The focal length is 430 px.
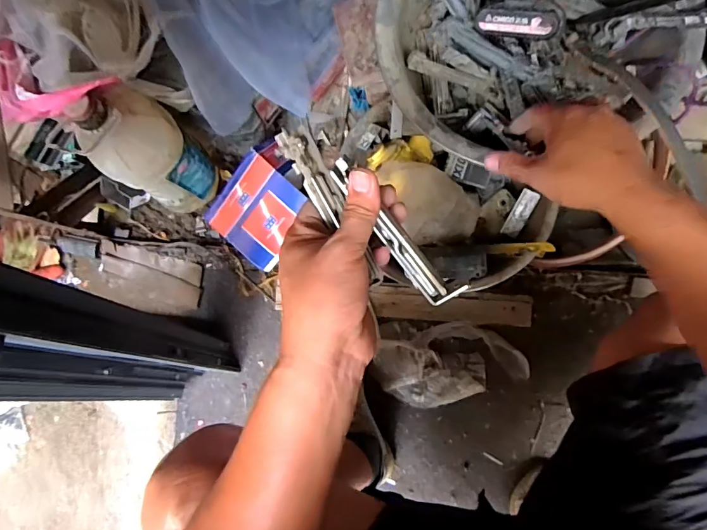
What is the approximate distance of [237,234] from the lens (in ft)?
2.722

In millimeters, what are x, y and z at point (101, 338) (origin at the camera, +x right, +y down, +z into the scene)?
(-297, 87, 504)

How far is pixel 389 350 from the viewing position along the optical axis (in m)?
0.837

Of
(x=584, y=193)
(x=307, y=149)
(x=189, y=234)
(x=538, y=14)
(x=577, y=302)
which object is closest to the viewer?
(x=307, y=149)

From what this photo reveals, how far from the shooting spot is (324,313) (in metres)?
0.280

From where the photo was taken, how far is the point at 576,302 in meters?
0.808

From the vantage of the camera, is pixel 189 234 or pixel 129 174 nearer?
pixel 129 174

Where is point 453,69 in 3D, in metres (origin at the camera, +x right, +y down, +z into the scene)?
(0.137, -0.268, 0.584)

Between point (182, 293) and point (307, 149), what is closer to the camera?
point (307, 149)

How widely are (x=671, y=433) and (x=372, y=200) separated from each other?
0.433 metres

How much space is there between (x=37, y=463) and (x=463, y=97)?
110.5 centimetres

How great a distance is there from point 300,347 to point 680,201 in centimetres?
31.7

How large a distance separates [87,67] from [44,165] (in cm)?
37.1

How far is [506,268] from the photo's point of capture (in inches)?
27.24

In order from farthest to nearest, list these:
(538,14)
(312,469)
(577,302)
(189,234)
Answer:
(189,234) → (577,302) → (538,14) → (312,469)

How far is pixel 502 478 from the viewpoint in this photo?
0.803m

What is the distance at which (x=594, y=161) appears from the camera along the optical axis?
375 millimetres

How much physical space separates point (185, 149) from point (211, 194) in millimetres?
139

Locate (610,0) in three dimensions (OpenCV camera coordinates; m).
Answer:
(0.353, -0.362, 0.585)

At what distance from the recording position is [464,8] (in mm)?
572

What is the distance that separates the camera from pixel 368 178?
298 mm

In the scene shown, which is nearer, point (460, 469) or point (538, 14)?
point (538, 14)

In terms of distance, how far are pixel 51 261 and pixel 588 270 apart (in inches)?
43.49
